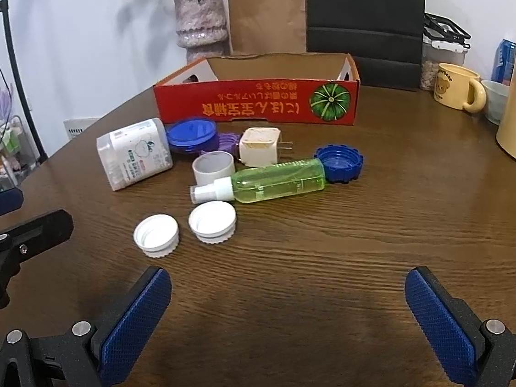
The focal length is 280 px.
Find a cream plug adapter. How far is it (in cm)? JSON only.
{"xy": [261, 146], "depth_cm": 30.7}
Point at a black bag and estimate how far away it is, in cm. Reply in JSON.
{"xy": [365, 16], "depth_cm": 49.9}
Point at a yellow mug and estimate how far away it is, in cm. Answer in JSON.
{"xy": [458, 93], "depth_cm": 46.3}
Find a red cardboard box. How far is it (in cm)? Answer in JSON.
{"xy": [257, 103], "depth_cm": 40.4}
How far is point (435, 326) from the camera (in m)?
0.077
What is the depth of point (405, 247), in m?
0.219
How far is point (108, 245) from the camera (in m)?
0.227
